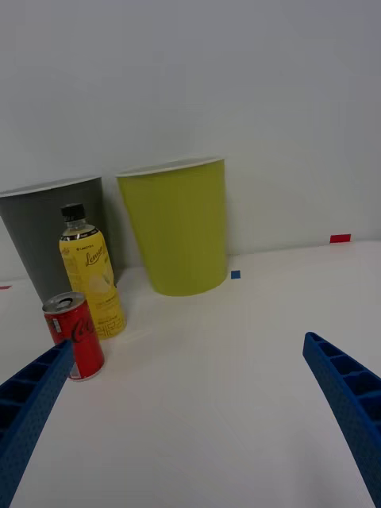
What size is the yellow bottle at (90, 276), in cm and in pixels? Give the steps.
Real size ≈ 20.9 cm
Edge pixels: (69, 204), (109, 337)
Size in pixels = √((109 − 69)² + (337 − 204)²) = 139 px
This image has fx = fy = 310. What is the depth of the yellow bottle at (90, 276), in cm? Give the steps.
Distance = focal length × real size / size in pixels = 310 × 20.9 / 139 = 46.6 cm
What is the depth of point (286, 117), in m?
0.601
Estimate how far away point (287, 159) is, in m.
0.635
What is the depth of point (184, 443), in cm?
29.6
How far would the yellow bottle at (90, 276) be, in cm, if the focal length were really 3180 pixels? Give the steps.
Distance = focal length × real size / size in pixels = 3180 × 20.9 / 139 = 478.1 cm
